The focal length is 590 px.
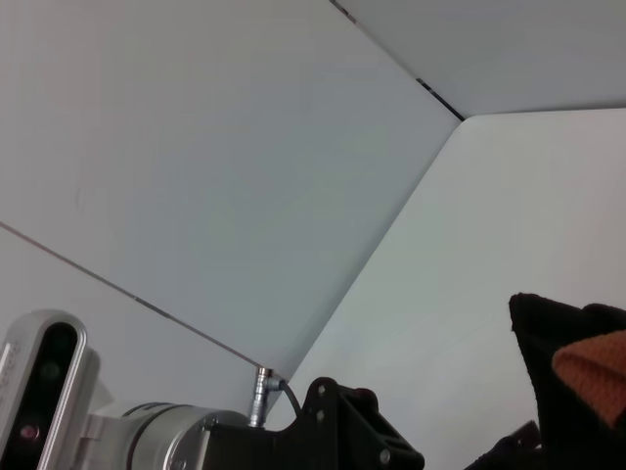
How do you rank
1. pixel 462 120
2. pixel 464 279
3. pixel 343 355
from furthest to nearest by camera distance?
pixel 462 120 > pixel 343 355 > pixel 464 279

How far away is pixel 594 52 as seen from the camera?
1.595 ft

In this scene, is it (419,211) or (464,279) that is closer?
(464,279)

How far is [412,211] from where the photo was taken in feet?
2.383

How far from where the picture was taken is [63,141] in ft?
2.029

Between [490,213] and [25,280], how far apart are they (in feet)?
1.596

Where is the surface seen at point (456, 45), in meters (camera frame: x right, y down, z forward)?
(0.141, -0.197, 0.618)

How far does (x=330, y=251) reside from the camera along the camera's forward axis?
2.466 feet

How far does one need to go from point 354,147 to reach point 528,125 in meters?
0.209

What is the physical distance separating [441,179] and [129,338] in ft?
1.343

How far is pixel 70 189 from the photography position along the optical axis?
630 millimetres

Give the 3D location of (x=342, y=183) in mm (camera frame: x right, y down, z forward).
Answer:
(29, -66, 743)

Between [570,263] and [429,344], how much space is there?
154 mm

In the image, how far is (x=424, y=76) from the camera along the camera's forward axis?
0.730 metres

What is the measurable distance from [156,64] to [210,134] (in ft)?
0.305

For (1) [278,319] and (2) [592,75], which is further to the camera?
(1) [278,319]

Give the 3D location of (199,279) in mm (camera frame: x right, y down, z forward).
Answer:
(-142, 51, 698)

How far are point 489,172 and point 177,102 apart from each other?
34.9cm

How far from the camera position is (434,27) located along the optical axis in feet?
2.005

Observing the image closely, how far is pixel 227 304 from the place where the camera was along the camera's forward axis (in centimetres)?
71.5

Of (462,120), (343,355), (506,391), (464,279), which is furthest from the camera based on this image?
(462,120)

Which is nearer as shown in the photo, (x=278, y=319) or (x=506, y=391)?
(x=506, y=391)

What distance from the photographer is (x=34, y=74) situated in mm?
598
